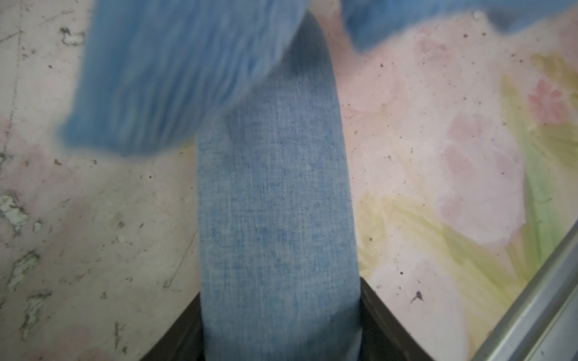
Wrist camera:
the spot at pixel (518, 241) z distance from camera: 12.5 centimeters
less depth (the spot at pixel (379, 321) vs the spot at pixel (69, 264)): the spot at pixel (379, 321)
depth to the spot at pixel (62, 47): 10.6 centimeters
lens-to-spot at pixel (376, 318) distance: 7.5 centimeters
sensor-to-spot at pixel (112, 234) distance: 10.0 centimeters
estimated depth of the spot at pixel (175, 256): 10.2 centimeters
